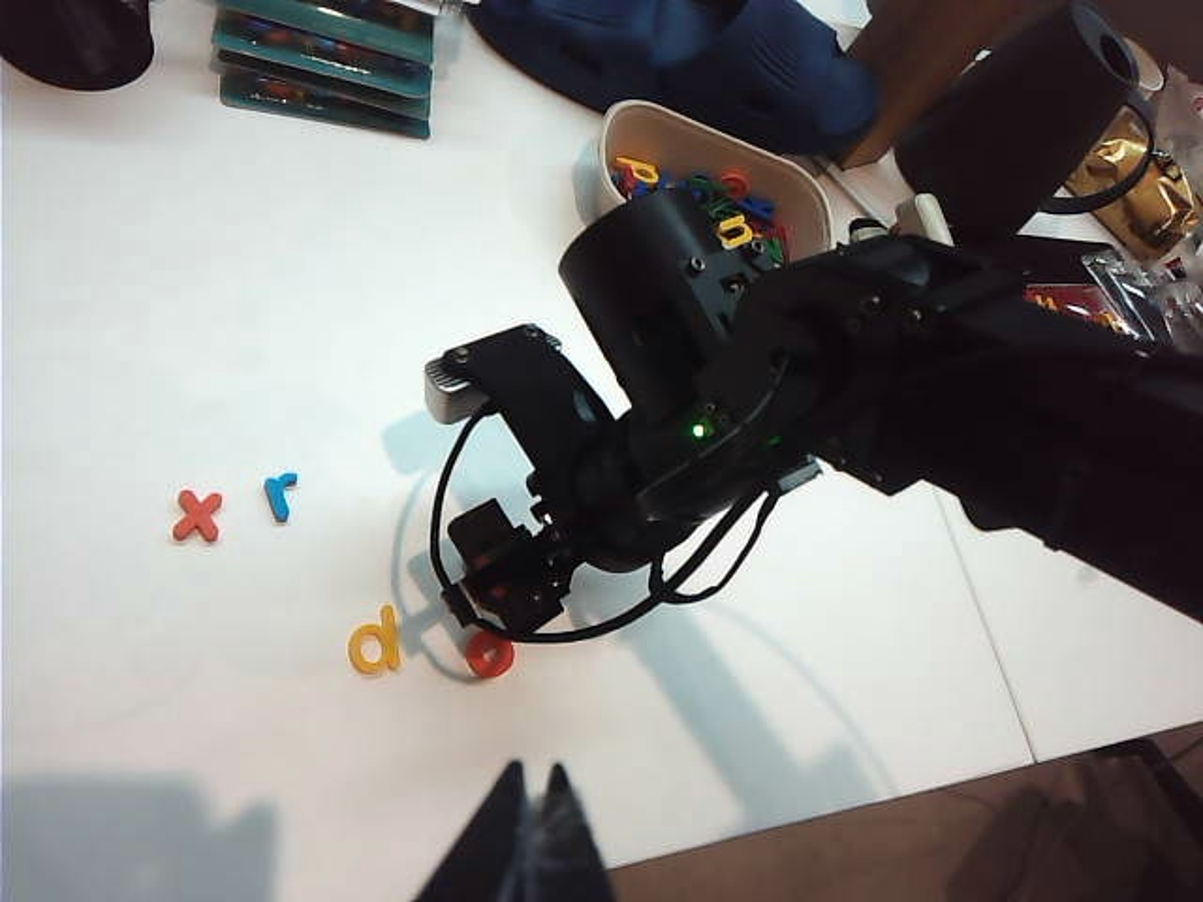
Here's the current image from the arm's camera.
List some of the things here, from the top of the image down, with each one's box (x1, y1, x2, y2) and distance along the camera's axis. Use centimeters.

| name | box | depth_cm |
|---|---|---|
| black mug | [895, 0, 1154, 244] | 74.9 |
| teal plastic package | [212, 9, 432, 98] | 52.5 |
| teal plastic package | [220, 71, 430, 139] | 53.6 |
| beige plastic container | [596, 100, 833, 261] | 64.1 |
| gold foil bag | [1066, 111, 1199, 261] | 89.8 |
| red letter x | [173, 489, 222, 543] | 41.4 |
| yellow letter d | [348, 605, 400, 675] | 42.8 |

